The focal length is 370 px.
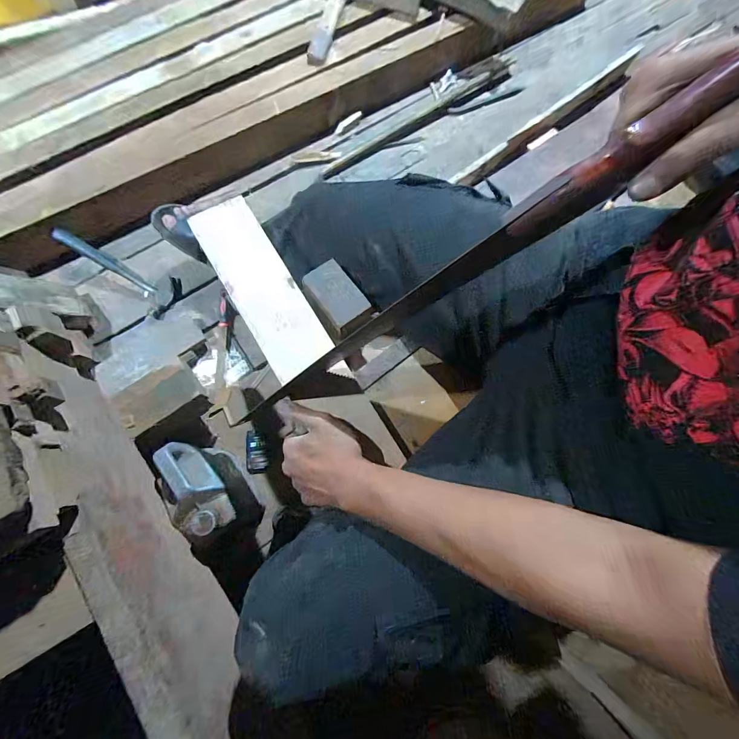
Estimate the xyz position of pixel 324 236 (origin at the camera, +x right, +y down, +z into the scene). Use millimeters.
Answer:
(-64, -190, 527)

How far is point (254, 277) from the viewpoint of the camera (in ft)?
1.650

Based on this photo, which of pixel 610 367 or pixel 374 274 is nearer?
pixel 610 367

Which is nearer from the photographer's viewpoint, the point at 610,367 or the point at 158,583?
the point at 610,367

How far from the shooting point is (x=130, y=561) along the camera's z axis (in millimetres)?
480

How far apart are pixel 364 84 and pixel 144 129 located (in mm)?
643

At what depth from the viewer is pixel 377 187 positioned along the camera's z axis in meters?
0.539

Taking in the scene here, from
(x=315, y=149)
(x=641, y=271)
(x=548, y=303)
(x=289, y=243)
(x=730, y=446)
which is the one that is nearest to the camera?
(x=730, y=446)

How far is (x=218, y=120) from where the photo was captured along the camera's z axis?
1.027 m

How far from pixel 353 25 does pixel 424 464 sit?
1369 mm

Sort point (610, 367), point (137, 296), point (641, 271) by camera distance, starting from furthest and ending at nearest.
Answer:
point (137, 296)
point (610, 367)
point (641, 271)

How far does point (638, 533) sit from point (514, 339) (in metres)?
0.218

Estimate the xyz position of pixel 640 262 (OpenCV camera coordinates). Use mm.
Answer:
(218, -86, 297)

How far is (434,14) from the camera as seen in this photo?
1137mm

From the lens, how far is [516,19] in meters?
1.188

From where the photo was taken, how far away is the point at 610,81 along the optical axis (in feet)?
4.065

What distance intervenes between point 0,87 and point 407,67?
3.773 feet

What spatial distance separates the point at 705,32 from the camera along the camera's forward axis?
1.375 m

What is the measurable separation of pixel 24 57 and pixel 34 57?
34 millimetres

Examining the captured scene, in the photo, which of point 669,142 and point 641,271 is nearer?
point 669,142

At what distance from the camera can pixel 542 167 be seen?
644mm

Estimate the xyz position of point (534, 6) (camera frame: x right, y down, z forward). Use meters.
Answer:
(0.545, -1.199, 1.220)

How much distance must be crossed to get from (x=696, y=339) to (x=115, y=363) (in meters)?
1.082
